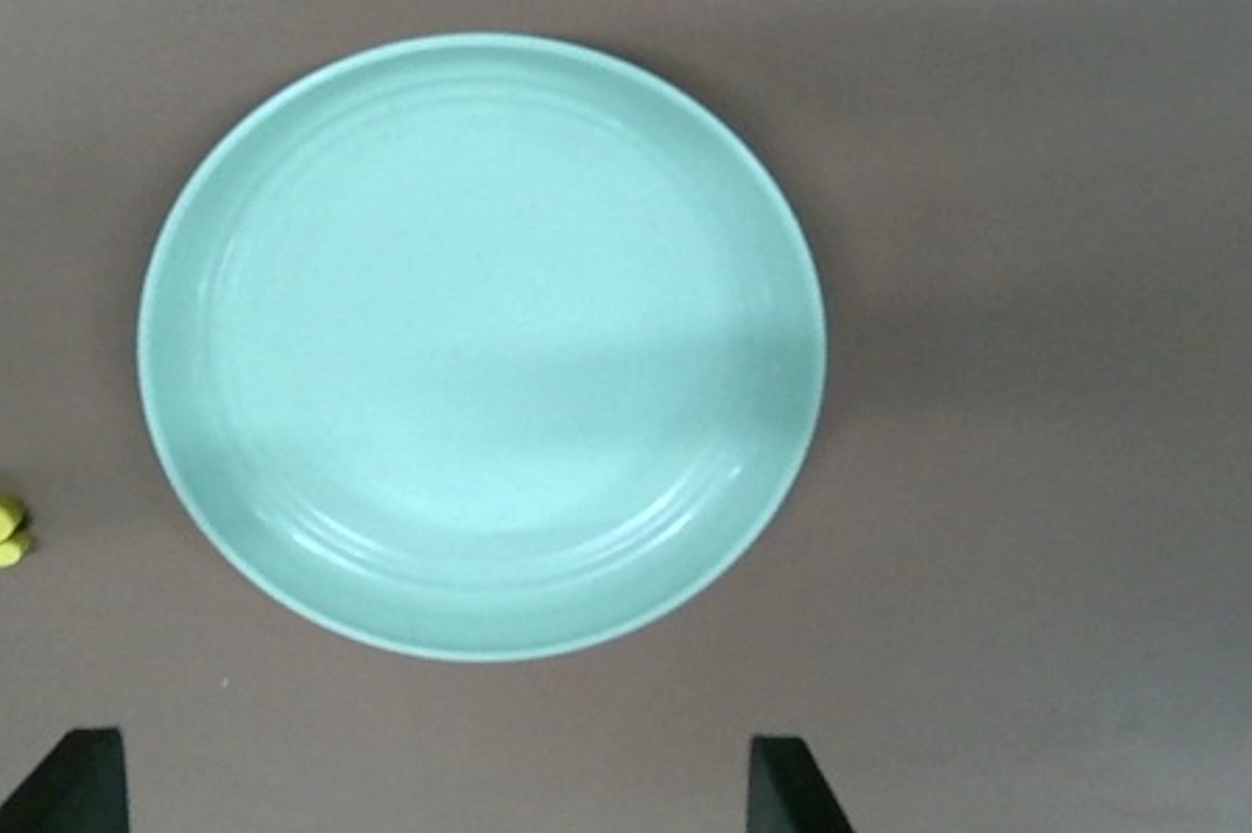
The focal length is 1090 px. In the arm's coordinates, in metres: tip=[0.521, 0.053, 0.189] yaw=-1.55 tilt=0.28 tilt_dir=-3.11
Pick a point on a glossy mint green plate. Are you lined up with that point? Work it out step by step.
Glossy mint green plate: at (484, 306)
Going straight down, the gripper lands at: (472, 332)
Error right in the image ≈ 0.004 m
Error up in the image ≈ 0.009 m
Image right, in the arm's axes = (cos(yaw), sin(yaw)) = (cos(-1.55), sin(-1.55)) = (0.021, -1.000)
Image up, in the arm's axes = (-sin(yaw), cos(yaw)) = (1.000, 0.021)
Move = error right × image right + error up × image up = 0.004 × (0.021, -1.000) + 0.009 × (1.000, 0.021) = (0.009, -0.004) m
Target = tip + move = (0.521, 0.053) + (0.009, -0.004) = (0.530, 0.049) m
Length of the move = √(0.009² + (-0.004)²) = 0.010 m
Lined up (within 0.02 m)? 0.010 < 0.02, so yes
